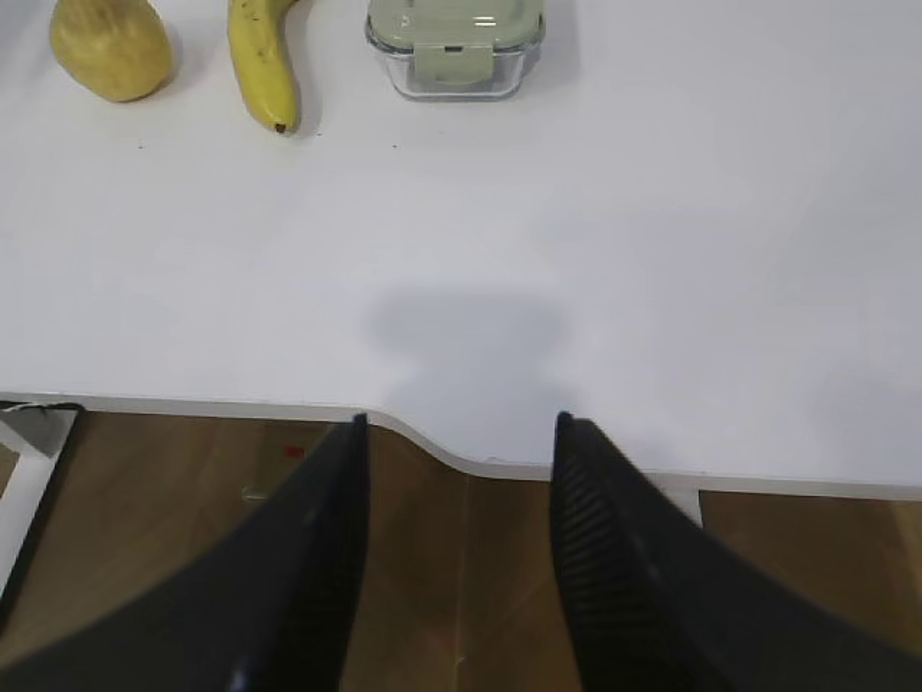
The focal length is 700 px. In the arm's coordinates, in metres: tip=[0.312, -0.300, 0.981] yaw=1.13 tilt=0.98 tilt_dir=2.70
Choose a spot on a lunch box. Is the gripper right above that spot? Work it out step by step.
Lunch box: pixel (453, 45)
Spot straight below the gripper: (455, 635)
Error right in the image ≈ 0.003 m
Error up in the image ≈ 0.303 m
Image right, in the arm's axes = (cos(yaw), sin(yaw)) = (cos(1.13), sin(1.13)) = (0.427, 0.904)
Image up, in the arm's axes = (-sin(yaw), cos(yaw)) = (-0.904, 0.427)
Move = error right × image right + error up × image up = 0.003 × (0.427, 0.904) + 0.303 × (-0.904, 0.427) = (-0.273, 0.132) m
New position = tip + move = (0.312, -0.300) + (-0.273, 0.132) = (0.039, -0.168) m
Length of the move = √((-0.273)² + 0.132²) = 0.303 m
Lined up (within 0.02 m)? 0.303 ≥ 0.02, so no
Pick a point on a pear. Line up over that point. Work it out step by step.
Pear: pixel (108, 48)
Spot straight below the gripper: (455, 635)
Error right in the image ≈ -0.203 m
Error up in the image ≈ 0.324 m
Image right, in the arm's axes = (cos(yaw), sin(yaw)) = (cos(1.13), sin(1.13)) = (0.427, 0.904)
Image up, in the arm's axes = (-sin(yaw), cos(yaw)) = (-0.904, 0.427)
Move = error right × image right + error up × image up = -0.203 × (0.427, 0.904) + 0.324 × (-0.904, 0.427) = (-0.380, -0.045) m
New position = tip + move = (0.312, -0.300) + (-0.380, -0.045) = (-0.068, -0.345) m
Length of the move = √((-0.380)² + (-0.045)²) = 0.383 m
Already lined up (within 0.02 m)? 0.383 ≥ 0.02, so no
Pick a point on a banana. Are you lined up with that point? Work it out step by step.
Banana: pixel (264, 65)
Spot straight below the gripper: (455, 635)
Error right in the image ≈ -0.111 m
Error up in the image ≈ 0.318 m
Image right, in the arm's axes = (cos(yaw), sin(yaw)) = (cos(1.13), sin(1.13)) = (0.427, 0.904)
Image up, in the arm's axes = (-sin(yaw), cos(yaw)) = (-0.904, 0.427)
Move = error right × image right + error up × image up = -0.111 × (0.427, 0.904) + 0.318 × (-0.904, 0.427) = (-0.335, 0.035) m
New position = tip + move = (0.312, -0.300) + (-0.335, 0.035) = (-0.023, -0.265) m
Length of the move = √((-0.335)² + 0.035²) = 0.337 m
Lined up (within 0.02 m)? 0.337 ≥ 0.02, so no
